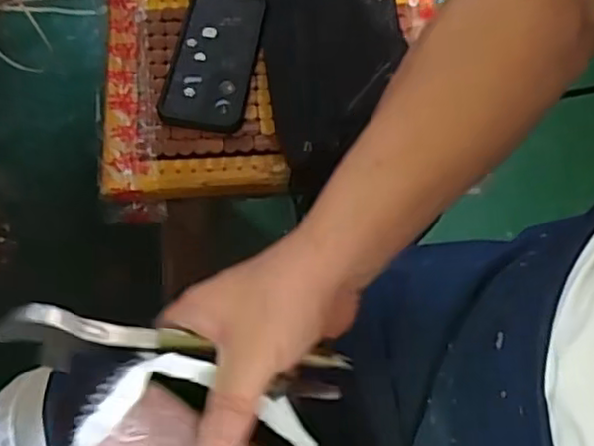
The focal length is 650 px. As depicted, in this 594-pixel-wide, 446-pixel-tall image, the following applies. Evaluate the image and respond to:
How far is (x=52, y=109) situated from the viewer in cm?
121.9

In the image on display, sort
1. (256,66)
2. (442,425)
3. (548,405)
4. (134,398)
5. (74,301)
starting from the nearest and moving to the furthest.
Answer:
(548,405) → (134,398) → (442,425) → (256,66) → (74,301)

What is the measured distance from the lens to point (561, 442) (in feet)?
0.885

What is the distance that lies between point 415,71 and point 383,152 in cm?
5.0

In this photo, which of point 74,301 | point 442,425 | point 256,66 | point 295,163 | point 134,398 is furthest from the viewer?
point 74,301

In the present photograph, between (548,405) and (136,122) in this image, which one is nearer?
(548,405)

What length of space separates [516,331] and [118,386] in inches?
7.76

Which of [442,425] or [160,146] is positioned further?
[160,146]

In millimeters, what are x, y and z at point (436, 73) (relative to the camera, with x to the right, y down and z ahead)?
(75, -82, 354)

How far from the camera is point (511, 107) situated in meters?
0.355

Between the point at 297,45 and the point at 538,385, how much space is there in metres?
0.373

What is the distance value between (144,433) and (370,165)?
0.587 feet

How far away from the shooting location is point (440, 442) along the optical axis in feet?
1.207

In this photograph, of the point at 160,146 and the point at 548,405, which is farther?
the point at 160,146

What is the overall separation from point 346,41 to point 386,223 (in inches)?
11.07

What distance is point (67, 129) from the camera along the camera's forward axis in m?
1.226

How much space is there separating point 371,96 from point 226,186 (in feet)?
0.500

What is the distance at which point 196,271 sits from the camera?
2.549 ft

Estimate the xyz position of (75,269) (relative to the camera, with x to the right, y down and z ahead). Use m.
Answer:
(-0.356, 0.074, 1.048)

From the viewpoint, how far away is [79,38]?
1.246m

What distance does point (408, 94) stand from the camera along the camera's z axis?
358 millimetres

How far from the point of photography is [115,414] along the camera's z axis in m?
0.321

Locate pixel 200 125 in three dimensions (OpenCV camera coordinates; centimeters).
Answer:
(-9.0, -9.1, 60.3)
